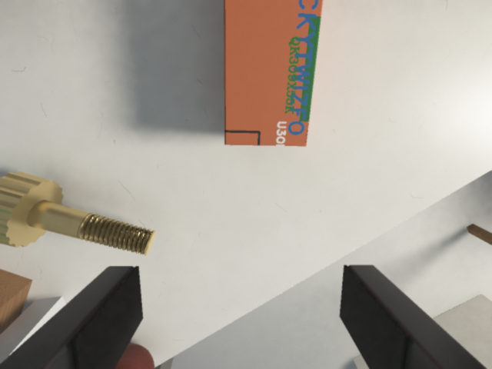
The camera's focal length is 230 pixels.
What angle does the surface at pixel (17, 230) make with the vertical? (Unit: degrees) 0 deg
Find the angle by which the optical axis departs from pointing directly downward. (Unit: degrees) 20 deg
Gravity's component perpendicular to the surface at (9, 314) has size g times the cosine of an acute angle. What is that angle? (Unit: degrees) 90 deg
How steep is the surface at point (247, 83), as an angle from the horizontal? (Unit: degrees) 0 deg
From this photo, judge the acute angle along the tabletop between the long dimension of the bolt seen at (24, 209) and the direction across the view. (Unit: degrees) 20 deg
